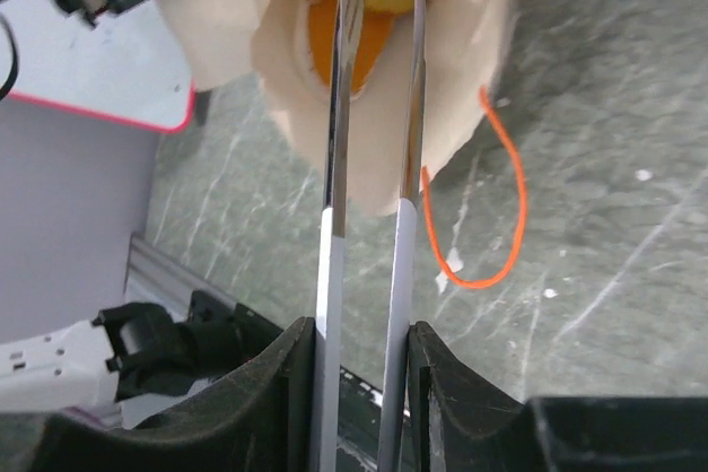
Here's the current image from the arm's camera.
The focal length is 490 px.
Compute the distance from the fingertips to the paper bag located at (469,23). No need to be exact.
28 centimetres
